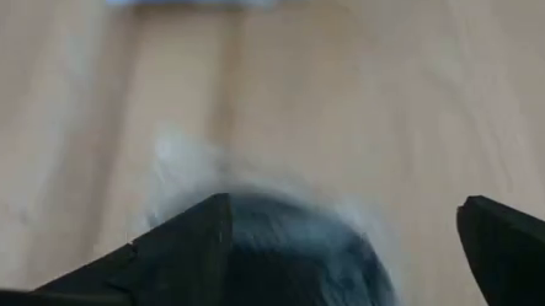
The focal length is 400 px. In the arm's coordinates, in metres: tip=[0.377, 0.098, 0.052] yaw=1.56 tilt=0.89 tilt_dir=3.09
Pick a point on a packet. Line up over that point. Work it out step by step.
Packet: at (292, 268)
Where the gripper would land: (326, 255)
Error right in the picture ≈ -0.013 m
Error up in the picture ≈ -0.005 m
Picture right, in the arm's axes = (cos(yaw), sin(yaw)) = (cos(1.56), sin(1.56)) = (0.011, 1.000)
Picture up, in the arm's axes = (-sin(yaw), cos(yaw)) = (-1.000, 0.011)
Move = error right × picture right + error up × picture up = -0.013 × (0.011, 1.000) + (-0.005) × (-1.000, 0.011) = (0.005, -0.013) m
Goal = tip + move = (0.377, 0.098) + (0.005, -0.013) = (0.382, 0.085) m
Distance to move = √(0.005² + (-0.013)²) = 0.014 m
Lined up already (within 0.02 m)? 0.014 < 0.02, so yes
